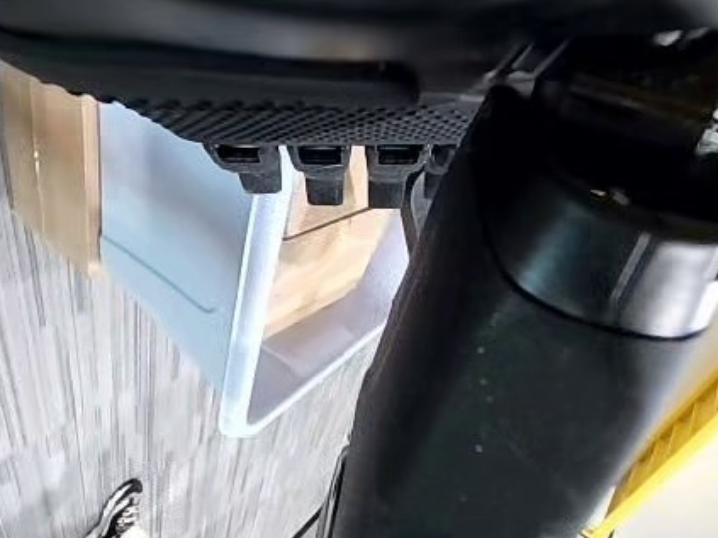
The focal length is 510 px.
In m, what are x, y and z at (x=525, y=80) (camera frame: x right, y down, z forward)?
(0.019, -0.021, 0.056)

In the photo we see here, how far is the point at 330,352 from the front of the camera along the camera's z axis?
2.404 ft

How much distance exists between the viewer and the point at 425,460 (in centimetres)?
7.3

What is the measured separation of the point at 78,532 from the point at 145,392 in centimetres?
43.3

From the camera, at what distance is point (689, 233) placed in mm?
52

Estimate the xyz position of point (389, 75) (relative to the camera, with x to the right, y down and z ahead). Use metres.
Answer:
(0.003, -0.021, 0.056)

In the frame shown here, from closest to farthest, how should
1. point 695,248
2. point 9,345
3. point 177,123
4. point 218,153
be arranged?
1. point 695,248
2. point 177,123
3. point 218,153
4. point 9,345

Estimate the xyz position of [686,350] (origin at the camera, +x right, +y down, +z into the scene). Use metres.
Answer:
(0.038, 0.009, 0.060)

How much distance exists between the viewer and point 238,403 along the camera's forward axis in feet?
1.867

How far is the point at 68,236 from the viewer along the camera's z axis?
72.9 centimetres

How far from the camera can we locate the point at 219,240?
1.653 feet

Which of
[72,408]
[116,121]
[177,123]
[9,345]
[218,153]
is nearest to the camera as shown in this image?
[177,123]

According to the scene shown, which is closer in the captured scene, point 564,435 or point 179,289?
point 564,435

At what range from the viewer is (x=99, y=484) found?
4.259 ft

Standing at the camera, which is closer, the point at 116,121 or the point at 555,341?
the point at 555,341

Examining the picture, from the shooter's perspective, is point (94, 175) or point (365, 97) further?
point (94, 175)

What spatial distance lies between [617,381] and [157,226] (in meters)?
0.592

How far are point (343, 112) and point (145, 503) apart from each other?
171.7 centimetres

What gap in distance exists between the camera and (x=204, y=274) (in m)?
0.550

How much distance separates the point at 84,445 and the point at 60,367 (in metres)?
0.279

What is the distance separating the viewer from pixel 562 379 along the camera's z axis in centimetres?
6.2

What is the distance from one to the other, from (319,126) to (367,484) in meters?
0.057

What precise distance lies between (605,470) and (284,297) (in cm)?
61.1
